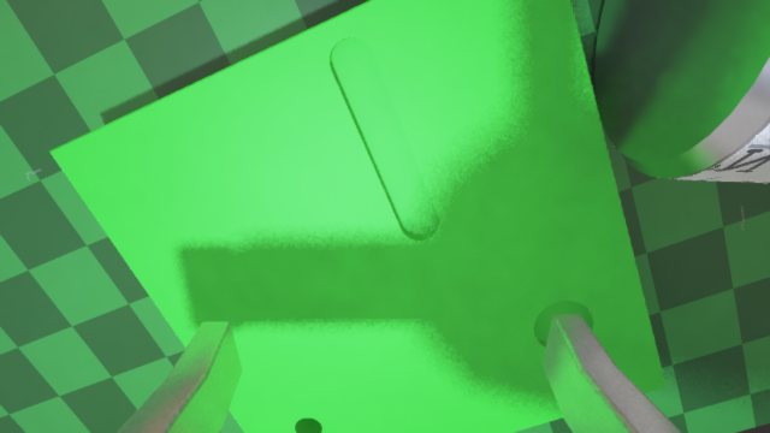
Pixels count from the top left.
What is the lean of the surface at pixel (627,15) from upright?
0°
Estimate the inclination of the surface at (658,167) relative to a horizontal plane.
80°
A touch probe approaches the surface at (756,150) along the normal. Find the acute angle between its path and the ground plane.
47°
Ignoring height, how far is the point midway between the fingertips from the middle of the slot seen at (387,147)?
56 mm
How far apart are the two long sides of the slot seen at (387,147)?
13 mm
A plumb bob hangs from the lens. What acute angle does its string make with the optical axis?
21°
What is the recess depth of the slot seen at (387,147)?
3 mm
